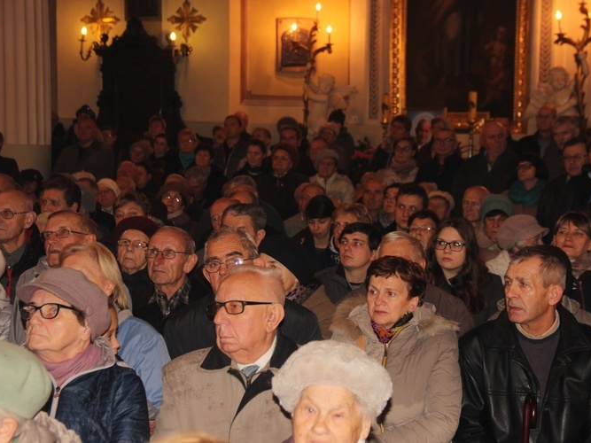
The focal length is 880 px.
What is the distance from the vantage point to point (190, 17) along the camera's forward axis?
1736 cm

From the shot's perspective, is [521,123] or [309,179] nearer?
[309,179]

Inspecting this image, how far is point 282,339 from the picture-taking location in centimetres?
373

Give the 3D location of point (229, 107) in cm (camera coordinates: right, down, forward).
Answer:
(-133, -227, 1761)

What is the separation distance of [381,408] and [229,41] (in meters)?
15.1

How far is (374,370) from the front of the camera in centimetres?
294

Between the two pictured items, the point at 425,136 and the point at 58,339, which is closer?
the point at 58,339

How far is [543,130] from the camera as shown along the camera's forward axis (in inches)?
417

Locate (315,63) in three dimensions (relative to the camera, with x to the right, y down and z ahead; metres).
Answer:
(0.40, -3.12, 17.37)

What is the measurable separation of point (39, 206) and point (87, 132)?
287 cm

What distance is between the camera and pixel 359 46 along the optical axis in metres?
17.2

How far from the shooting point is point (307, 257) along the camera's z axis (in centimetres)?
517

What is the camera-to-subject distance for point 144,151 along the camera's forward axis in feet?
37.4

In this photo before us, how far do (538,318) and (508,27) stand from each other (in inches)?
517

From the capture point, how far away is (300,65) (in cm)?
1744

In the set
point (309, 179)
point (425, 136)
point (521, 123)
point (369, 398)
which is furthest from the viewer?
point (521, 123)

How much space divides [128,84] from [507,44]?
24.0 ft

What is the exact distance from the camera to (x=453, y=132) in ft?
33.7

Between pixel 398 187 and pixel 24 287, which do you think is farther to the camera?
pixel 398 187

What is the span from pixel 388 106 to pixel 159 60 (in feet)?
15.0

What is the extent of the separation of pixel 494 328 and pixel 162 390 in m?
1.62

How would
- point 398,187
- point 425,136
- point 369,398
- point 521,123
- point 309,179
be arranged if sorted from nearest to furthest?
point 369,398, point 398,187, point 309,179, point 425,136, point 521,123

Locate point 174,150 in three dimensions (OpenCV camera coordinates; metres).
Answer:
(-1.72, -1.02, 12.61)
